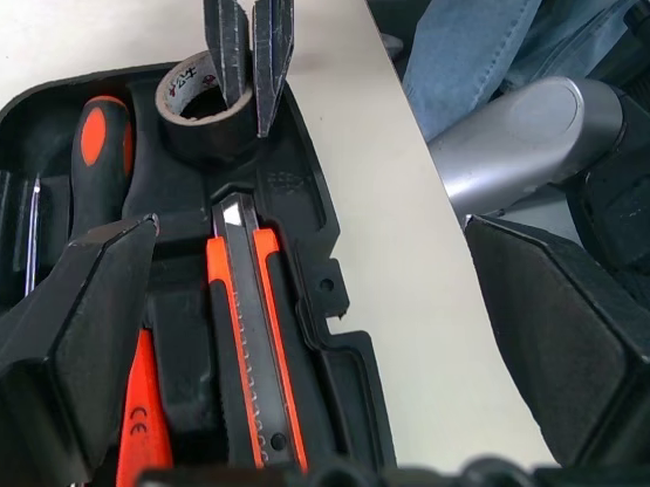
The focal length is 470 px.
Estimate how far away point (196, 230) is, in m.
0.19
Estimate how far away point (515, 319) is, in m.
0.08
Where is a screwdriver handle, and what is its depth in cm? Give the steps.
Position in the image: (102, 146)
Edge pixels: (71, 167), (131, 168)
Size in the image = sqrt((131 - 71)^2 + (168 - 167)^2) = 60 px
Real size: about 2.5 cm
Depth = focal length * real size / size in the image = 470 * 2.5 / 60 = 19.6 cm
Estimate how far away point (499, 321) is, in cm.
9.0
